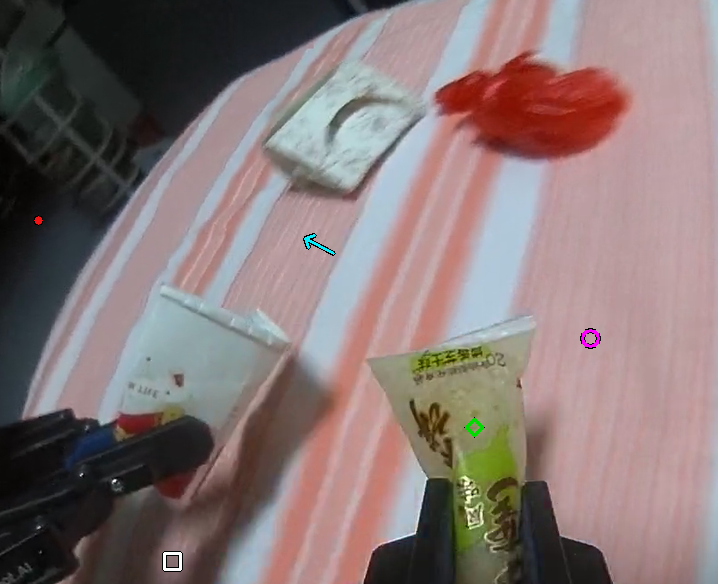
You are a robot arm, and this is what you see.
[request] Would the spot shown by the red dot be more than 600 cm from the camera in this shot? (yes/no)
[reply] no
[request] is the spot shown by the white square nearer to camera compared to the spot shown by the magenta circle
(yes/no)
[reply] no
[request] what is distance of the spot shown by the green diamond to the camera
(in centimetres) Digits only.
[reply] 10.3
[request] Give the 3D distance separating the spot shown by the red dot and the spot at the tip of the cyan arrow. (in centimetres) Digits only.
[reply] 338.2
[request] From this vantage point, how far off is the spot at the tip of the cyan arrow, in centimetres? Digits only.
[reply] 32.3
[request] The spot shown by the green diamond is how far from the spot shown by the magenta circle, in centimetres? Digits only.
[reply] 9.9
